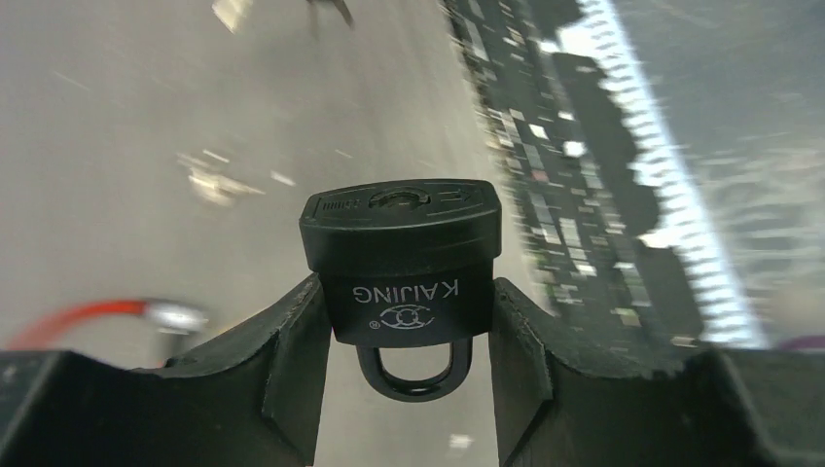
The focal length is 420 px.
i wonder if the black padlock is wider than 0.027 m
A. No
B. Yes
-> B
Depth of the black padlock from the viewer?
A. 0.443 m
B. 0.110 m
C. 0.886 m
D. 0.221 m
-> B
